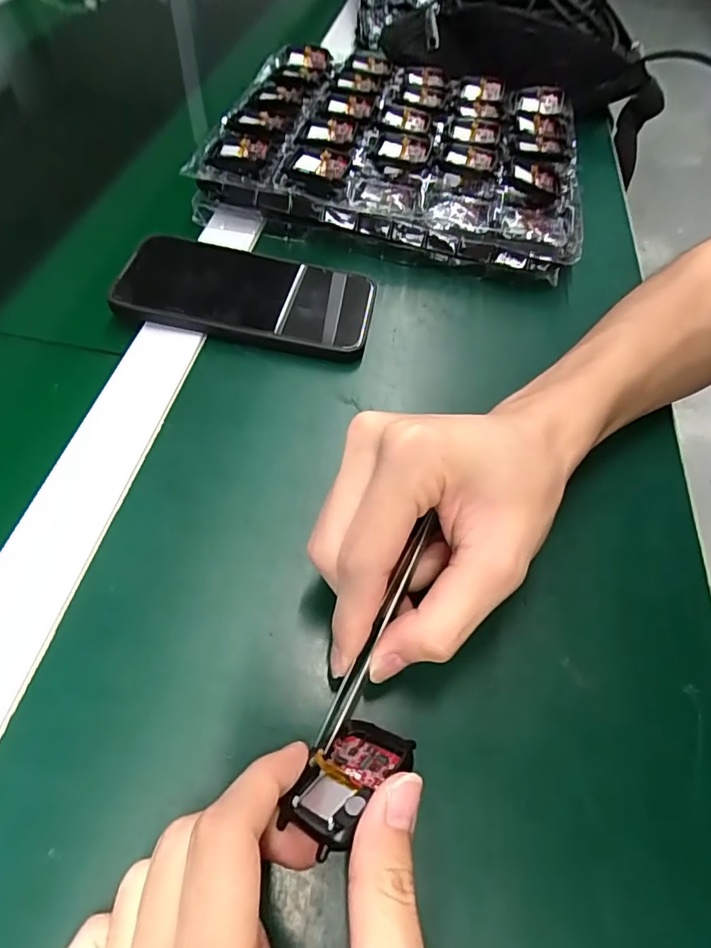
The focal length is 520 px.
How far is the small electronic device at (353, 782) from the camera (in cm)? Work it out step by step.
Opposite edges: (412, 740), (316, 861)
Real size across the line of sight ~ 5.5 cm
Size in the image = sqrt((412 - 316)**2 + (861 - 740)**2) = 154 px
Depth = focal length * real size / size in the image = 520 * 5.5 / 154 = 18.6 cm
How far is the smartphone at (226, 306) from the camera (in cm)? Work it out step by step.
Opposite edges: (120, 271), (371, 322)
Real size across the line of sight ~ 16.9 cm
Size in the image = sqrt((371 - 120)**2 + (322 - 271)**2) = 256 px
Depth = focal length * real size / size in the image = 520 * 16.9 / 256 = 34.3 cm
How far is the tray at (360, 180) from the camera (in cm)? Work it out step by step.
Opposite edges: (182, 167), (584, 234)
Real size across the line of sight ~ 34.8 cm
Size in the image = sqrt((584 - 182)**2 + (234 - 167)**2) = 408 px
Depth = focal length * real size / size in the image = 520 * 34.8 / 408 = 44.4 cm
